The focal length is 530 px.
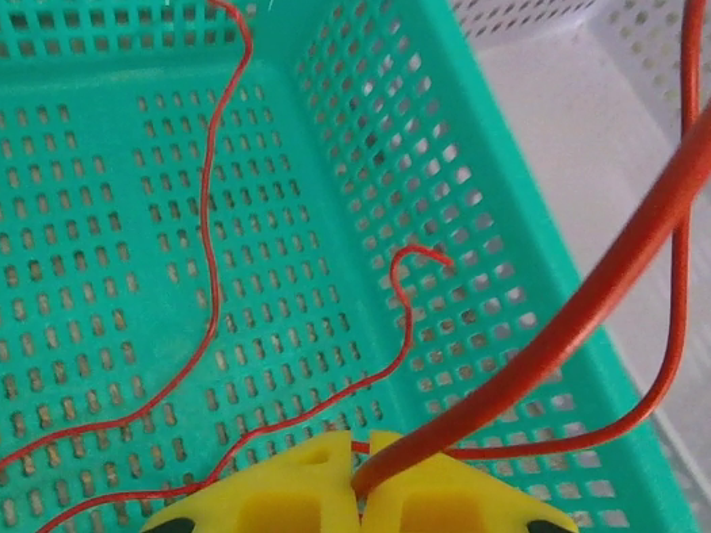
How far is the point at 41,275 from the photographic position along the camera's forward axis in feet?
0.74

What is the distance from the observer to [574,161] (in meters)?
0.36

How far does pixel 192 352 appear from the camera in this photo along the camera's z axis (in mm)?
235

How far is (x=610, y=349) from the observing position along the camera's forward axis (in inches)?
7.28

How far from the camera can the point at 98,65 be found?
258 millimetres

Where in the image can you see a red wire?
(562, 333)

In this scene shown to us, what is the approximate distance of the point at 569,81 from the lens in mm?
388

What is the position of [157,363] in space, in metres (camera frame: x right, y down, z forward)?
(-0.085, 0.042, 0.228)

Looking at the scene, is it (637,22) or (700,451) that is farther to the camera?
(637,22)

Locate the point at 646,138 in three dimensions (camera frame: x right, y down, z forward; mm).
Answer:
(218, -96, 397)

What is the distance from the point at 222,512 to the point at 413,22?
0.20 metres

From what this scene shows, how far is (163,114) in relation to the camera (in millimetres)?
268

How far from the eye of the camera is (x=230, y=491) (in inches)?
2.76

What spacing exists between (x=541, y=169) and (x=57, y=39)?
283 mm

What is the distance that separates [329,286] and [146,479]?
11.9 cm

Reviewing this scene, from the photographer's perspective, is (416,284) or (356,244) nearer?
(416,284)

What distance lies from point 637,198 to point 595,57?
0.12 m

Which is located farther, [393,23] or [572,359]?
[393,23]
